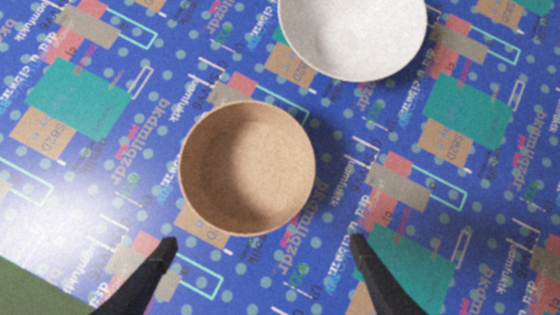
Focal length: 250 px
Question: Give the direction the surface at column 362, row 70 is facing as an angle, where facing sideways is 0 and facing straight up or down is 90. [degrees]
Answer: 39

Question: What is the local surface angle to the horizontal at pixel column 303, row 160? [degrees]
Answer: 82

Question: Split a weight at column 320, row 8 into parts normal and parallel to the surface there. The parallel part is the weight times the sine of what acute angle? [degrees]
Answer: 49

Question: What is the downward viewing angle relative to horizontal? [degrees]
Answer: 82

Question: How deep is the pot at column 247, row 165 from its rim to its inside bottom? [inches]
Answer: 1.8

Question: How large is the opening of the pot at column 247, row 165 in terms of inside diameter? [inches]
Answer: 4.4

